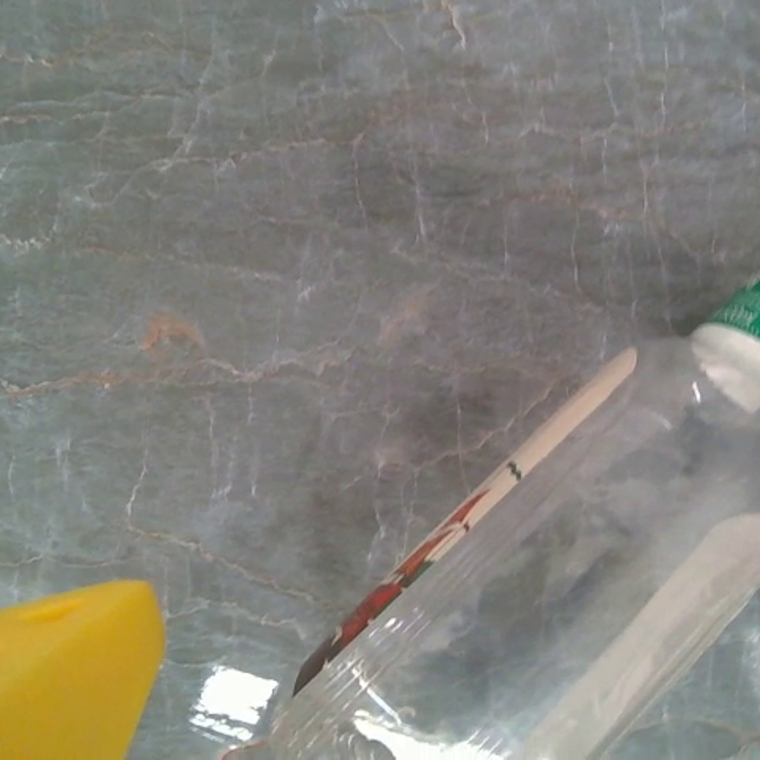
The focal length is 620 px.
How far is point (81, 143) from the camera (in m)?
0.202
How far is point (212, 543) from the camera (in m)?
0.195
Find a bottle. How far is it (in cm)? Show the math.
Pixel: (675, 534)
Edge pixels: (558, 445), (731, 617)
Span in pixels = √((731 − 558)² + (617 − 445)²) = 244 px
Actual span ≈ 5.5 cm
Distance = focal length × actual span / span in pixels = 620 × 5.5 / 244 = 14.0 cm
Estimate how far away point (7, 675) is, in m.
0.065
